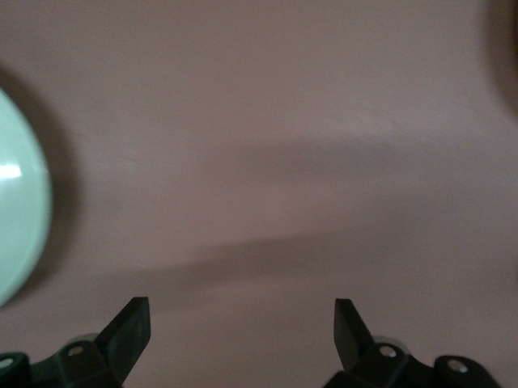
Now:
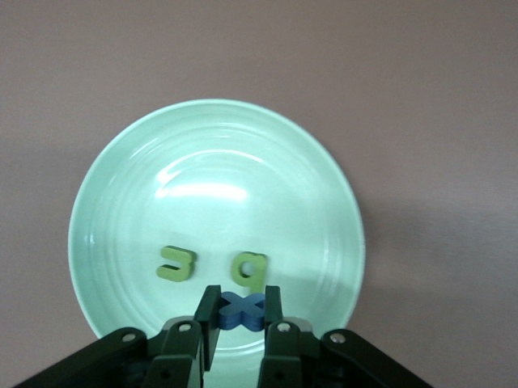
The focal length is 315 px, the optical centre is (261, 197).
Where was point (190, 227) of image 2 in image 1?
out of view
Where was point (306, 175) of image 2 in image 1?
out of view
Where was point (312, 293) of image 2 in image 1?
[34, 207]
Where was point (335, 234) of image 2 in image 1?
[26, 143]
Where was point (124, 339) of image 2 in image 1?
on the gripper
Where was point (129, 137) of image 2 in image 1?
out of view
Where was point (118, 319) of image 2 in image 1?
out of view
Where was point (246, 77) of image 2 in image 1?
out of view
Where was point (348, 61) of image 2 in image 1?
out of view
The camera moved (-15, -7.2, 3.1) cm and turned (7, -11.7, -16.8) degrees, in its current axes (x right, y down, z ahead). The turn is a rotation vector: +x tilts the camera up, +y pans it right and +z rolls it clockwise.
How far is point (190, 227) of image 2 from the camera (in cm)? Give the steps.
Match in image 1: out of view, so can't triangulate
Estimated depth ≈ 23.2 cm
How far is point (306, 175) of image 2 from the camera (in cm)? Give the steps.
Match in image 1: out of view, so can't triangulate
Estimated depth ≈ 21.6 cm
